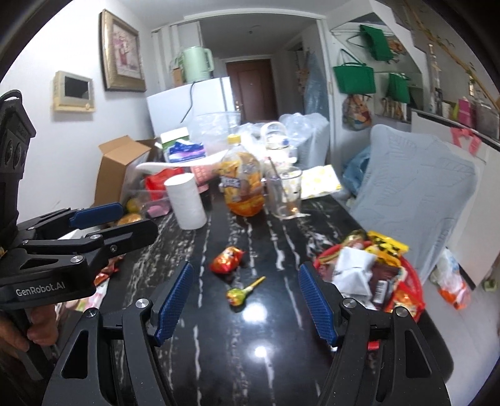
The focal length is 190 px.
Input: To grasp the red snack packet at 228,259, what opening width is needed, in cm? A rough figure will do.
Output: around 4 cm
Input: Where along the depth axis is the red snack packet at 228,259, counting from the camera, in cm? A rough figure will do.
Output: around 33 cm
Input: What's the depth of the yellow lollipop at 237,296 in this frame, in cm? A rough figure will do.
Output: around 27 cm
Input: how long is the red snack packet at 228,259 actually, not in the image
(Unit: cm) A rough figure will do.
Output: around 6 cm
